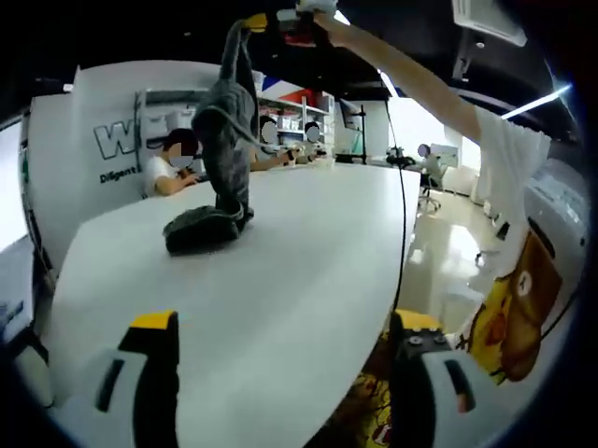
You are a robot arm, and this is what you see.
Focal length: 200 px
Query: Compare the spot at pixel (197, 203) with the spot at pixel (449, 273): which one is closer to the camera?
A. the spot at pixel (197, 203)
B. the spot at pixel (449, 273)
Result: A
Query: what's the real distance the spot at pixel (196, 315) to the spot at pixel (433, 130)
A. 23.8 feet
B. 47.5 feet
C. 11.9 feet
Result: A
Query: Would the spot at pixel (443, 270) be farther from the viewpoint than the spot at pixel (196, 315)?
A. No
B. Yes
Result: B
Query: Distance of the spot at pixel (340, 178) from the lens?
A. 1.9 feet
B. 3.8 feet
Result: B
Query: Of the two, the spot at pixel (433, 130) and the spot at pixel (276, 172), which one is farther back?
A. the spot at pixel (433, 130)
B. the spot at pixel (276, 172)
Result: A
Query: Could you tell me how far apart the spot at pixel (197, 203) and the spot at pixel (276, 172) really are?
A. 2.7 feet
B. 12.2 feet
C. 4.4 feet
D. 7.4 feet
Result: A
